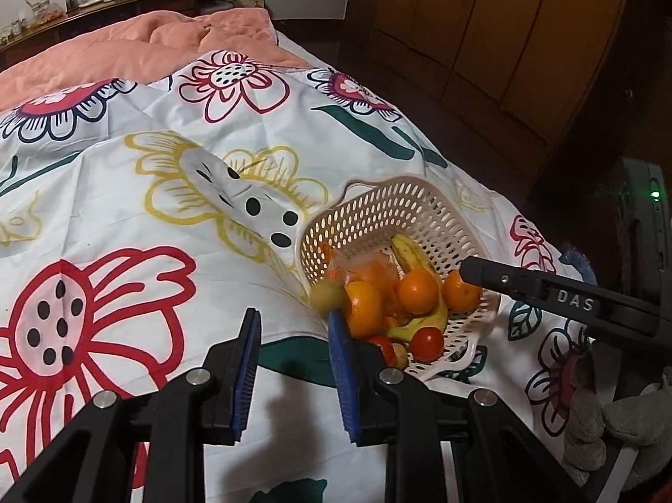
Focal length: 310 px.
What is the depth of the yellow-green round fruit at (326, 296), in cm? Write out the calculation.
True size ≈ 2.7 cm
Edges: (311, 304), (344, 289)
Size in pixels = √((344 - 311)² + (304 - 289)²) = 36 px
Depth = focal length · true size / size in pixels = 310 · 2.7 / 36 = 23.2 cm
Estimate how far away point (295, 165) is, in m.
0.36
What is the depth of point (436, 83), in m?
1.64
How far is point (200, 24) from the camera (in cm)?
78.2
